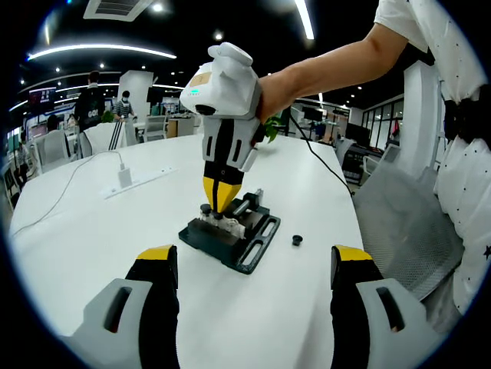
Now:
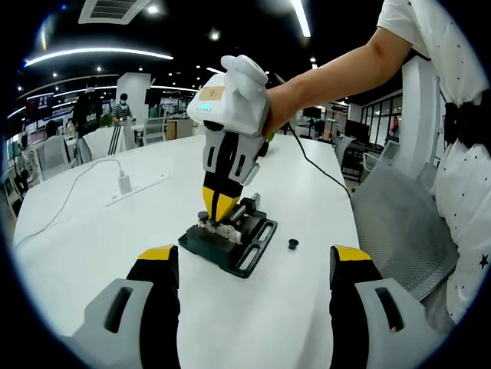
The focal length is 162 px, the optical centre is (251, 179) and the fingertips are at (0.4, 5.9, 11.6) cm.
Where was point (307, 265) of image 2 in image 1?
[310, 263]
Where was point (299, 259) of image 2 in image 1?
[302, 255]
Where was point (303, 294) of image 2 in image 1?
[307, 291]
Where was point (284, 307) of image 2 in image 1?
[288, 304]
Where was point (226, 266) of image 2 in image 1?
[229, 261]
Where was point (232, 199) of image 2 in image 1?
[232, 186]
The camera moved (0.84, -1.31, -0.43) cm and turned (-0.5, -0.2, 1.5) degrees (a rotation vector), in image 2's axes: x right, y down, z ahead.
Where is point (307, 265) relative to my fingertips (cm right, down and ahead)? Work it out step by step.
In image 1: (310, 263)
Lens distortion: too large to triangulate
Estimated depth ~ 22.8 cm
Right of the camera ~ 9.2 cm
Down from the camera ~ 14.1 cm
From the fingertips = (right, down, depth) - fingertips = (9.2, 14.1, 22.8) - (0.4, 5.9, 11.6) = (8.8, 8.2, 11.2) cm
Would closing now pinch that exact spot? no
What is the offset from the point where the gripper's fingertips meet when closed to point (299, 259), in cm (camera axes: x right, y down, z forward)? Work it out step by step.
In image 1: (302, 255)
Lens distortion: too large to triangulate
Estimated depth ~ 24.2 cm
Right of the camera ~ 8.1 cm
Down from the camera ~ 13.4 cm
From the fingertips = (right, down, depth) - fingertips = (8.1, 13.4, 24.2) - (0.4, 5.9, 11.6) = (7.7, 7.5, 12.6) cm
Would closing now pinch that exact spot? no
